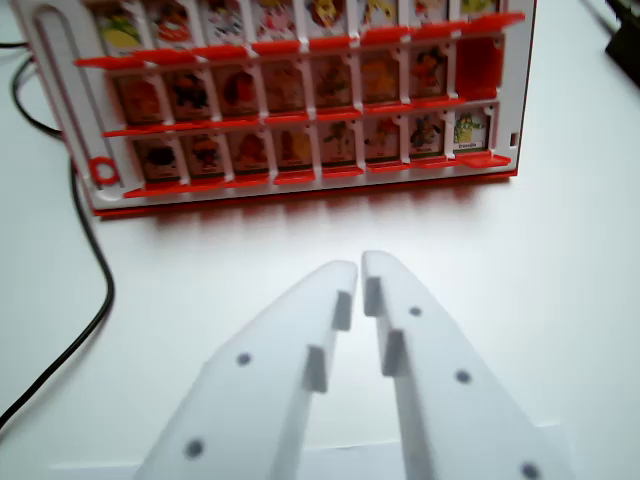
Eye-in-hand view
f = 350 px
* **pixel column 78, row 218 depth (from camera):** 26 cm
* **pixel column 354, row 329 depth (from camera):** 22 cm
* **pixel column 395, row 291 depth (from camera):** 9 cm
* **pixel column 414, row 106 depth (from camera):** 22 cm
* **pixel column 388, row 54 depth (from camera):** 22 cm
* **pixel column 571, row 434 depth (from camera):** 19 cm
